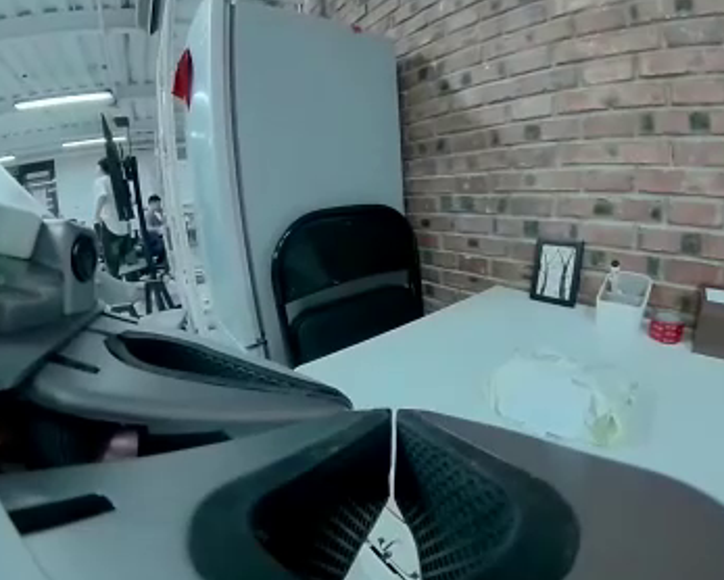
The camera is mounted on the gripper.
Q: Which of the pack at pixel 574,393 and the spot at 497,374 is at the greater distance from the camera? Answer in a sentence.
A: My answer is the spot at 497,374.
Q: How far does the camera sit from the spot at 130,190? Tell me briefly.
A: About 86.9 inches.
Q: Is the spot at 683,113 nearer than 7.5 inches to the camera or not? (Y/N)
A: N
